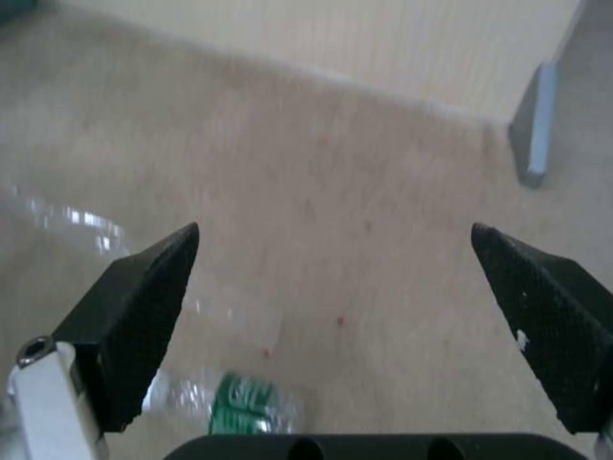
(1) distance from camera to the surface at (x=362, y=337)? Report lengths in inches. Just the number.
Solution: 14.8
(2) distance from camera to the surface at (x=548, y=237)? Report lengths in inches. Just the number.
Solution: 18.7
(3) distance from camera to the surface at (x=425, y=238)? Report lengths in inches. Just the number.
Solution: 18.1
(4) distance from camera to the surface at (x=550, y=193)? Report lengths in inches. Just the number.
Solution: 20.7
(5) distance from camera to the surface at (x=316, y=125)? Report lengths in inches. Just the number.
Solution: 23.4
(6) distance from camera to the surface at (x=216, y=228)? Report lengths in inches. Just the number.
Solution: 17.8
